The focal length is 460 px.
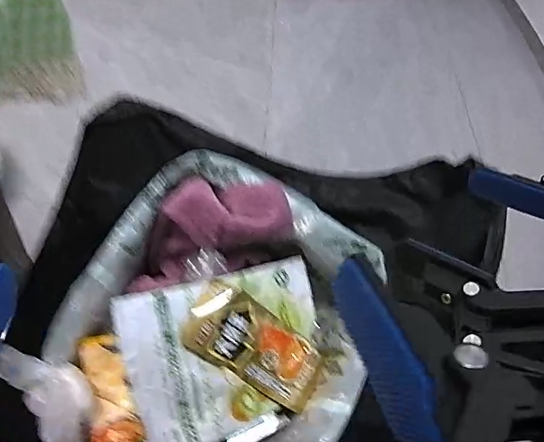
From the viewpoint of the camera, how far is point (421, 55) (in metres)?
1.667

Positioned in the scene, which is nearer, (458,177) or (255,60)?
(458,177)

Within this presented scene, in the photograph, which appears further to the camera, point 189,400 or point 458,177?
point 458,177

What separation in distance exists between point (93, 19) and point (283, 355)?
4.015ft

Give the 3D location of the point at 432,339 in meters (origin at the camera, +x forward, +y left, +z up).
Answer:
(0.089, -0.033, -0.025)

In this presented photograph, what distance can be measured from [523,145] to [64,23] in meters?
1.767

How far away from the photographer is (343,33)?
1561 millimetres

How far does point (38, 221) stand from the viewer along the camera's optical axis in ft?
2.832

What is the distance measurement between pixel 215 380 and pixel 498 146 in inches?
61.09

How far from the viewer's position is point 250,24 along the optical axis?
1412 millimetres

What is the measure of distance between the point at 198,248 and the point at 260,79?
3.379ft

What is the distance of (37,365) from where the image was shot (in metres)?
0.270

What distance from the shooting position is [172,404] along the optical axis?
0.301 meters

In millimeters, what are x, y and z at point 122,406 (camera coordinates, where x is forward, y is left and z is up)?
(291, 96, -133)

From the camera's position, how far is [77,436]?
26.5cm

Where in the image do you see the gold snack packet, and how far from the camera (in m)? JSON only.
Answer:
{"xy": [253, 347], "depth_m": 0.344}

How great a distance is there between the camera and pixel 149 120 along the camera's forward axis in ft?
1.543

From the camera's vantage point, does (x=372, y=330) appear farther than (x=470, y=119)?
No
